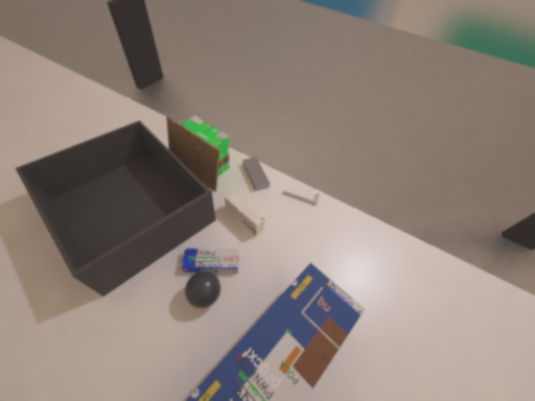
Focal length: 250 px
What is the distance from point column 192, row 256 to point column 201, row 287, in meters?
0.06 metres

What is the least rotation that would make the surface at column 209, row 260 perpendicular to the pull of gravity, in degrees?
0°

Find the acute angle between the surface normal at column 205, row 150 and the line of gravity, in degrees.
78°

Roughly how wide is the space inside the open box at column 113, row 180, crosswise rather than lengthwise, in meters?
0.15 metres

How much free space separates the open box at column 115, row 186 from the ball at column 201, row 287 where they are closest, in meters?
0.06 metres

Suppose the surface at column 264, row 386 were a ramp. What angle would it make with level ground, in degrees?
0°

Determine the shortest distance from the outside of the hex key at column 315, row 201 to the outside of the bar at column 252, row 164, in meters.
0.02 metres

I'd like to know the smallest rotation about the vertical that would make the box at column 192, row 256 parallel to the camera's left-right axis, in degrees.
1°

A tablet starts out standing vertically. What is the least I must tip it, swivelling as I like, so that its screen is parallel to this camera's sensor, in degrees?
53°

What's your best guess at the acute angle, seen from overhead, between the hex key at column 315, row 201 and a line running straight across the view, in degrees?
21°

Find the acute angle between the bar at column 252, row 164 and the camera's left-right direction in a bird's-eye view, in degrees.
68°

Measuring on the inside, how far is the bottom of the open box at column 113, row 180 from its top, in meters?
0.06 metres

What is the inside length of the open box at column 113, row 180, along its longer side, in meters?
0.17 metres

